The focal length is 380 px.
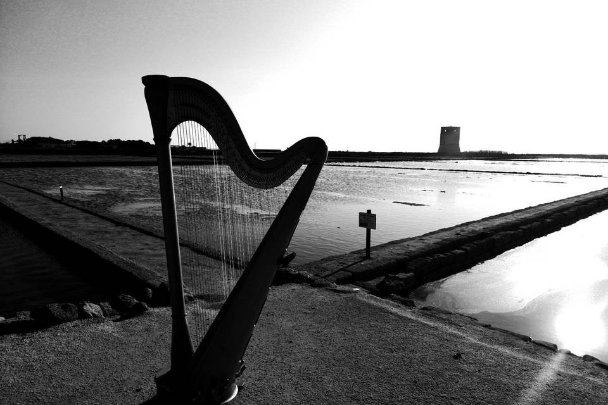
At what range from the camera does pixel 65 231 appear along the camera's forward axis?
24.9ft

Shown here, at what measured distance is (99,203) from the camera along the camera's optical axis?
13523mm

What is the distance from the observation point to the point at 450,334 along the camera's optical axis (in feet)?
12.4

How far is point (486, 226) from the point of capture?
997 centimetres

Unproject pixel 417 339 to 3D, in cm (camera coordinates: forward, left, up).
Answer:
(365, -110, -132)

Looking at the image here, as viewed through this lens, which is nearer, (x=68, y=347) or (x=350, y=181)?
(x=68, y=347)

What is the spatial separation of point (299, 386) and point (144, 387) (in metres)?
1.16

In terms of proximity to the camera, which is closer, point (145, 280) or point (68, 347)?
point (68, 347)

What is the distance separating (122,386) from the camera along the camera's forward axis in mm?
2857

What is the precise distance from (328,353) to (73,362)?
2.15 meters

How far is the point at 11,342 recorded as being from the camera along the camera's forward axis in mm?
3490

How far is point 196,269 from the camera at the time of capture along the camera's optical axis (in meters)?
5.72

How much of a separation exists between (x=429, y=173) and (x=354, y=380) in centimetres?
3736

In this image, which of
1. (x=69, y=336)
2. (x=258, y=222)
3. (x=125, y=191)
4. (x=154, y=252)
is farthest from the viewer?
(x=125, y=191)

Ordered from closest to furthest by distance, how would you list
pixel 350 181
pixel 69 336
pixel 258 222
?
pixel 69 336
pixel 258 222
pixel 350 181

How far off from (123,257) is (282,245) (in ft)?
13.9

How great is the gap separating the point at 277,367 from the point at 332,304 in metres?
1.49

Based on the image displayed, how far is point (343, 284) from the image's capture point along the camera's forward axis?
5422 millimetres

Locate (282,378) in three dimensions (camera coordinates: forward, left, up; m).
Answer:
(2.98, 0.17, -1.38)

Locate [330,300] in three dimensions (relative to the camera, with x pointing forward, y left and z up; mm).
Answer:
(4621, -328, -1192)

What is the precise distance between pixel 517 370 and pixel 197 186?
17861 mm

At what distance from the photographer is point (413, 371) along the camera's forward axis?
10.1 feet

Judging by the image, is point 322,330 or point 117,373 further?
point 322,330
